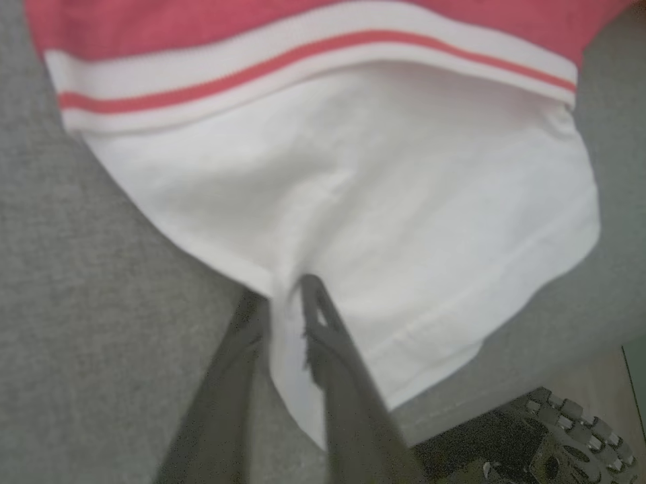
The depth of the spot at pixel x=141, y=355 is eight centimetres.
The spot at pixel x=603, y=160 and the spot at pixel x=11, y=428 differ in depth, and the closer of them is the spot at pixel x=11, y=428.
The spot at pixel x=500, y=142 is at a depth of twelve centimetres.
